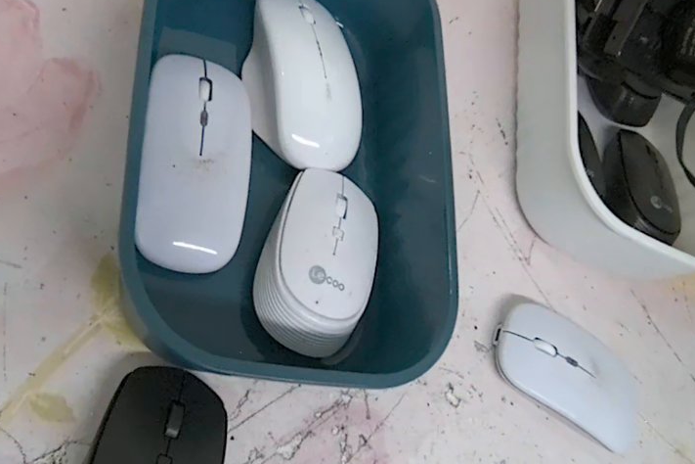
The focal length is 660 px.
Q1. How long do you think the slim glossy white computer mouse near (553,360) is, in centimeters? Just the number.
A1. 10.2

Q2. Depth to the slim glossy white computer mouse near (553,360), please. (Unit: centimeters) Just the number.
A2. 39.4

